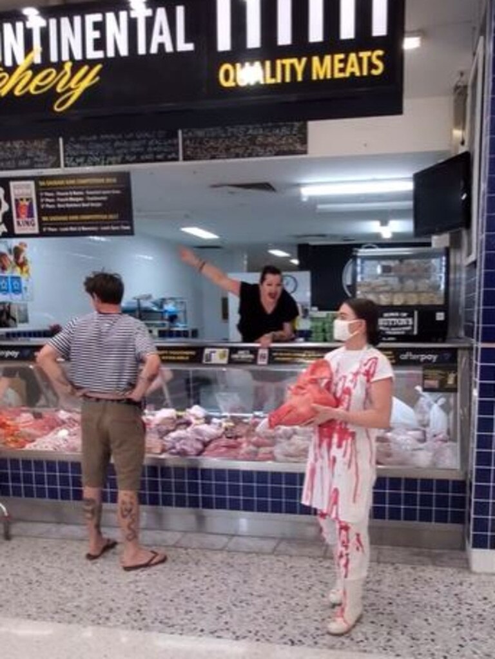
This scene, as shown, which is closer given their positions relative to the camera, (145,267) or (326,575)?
(326,575)

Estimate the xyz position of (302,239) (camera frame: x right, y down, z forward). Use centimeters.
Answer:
(116, -190, 1290)

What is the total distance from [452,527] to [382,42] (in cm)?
262

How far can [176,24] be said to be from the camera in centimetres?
261

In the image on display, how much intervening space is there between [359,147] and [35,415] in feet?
11.6

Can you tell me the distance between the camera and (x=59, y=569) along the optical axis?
11.1ft

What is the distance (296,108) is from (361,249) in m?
2.48

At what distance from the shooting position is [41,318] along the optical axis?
7961 mm

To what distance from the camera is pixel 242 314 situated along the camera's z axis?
14.2ft

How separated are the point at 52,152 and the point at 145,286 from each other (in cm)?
696

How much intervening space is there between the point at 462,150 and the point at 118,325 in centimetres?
313

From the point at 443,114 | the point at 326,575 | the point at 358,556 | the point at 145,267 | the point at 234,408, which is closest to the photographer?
the point at 358,556

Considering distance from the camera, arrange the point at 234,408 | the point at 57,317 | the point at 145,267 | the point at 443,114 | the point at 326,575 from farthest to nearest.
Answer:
1. the point at 145,267
2. the point at 57,317
3. the point at 443,114
4. the point at 234,408
5. the point at 326,575

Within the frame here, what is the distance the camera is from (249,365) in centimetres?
376

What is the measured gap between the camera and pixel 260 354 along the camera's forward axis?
147 inches

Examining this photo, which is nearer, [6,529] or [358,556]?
[358,556]

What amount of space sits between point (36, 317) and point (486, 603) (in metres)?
6.37

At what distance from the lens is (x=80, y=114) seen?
2.70 metres

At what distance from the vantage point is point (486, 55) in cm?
318

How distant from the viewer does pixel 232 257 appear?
1566 centimetres

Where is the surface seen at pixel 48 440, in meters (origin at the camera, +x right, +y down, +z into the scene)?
(-1.34, 0.75, 4.13)

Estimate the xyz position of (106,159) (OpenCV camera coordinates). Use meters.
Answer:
(-1.24, -1.49, 5.36)
